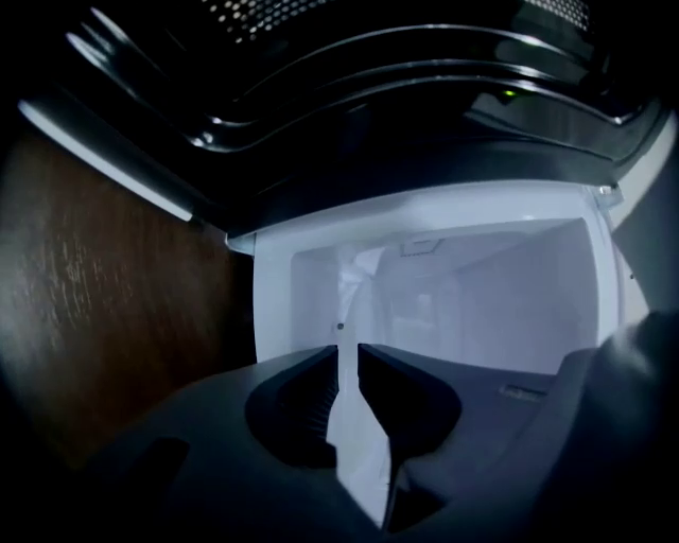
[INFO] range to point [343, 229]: 7.1 cm
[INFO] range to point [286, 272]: 8.0 cm
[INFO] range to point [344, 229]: 7.1 cm
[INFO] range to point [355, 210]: 6.9 cm
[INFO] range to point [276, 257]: 8.2 cm
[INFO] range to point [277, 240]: 8.3 cm
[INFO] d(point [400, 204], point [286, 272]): 6.3 cm
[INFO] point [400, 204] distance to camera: 6.4 cm
